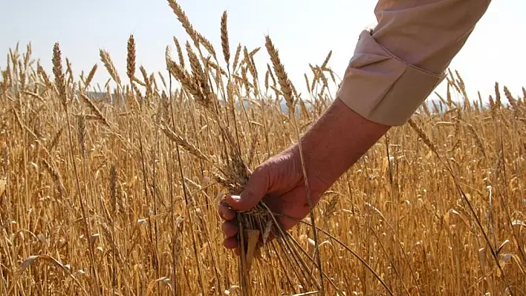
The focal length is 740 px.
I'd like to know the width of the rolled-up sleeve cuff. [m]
0.120
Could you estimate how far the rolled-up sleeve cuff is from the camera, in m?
1.055
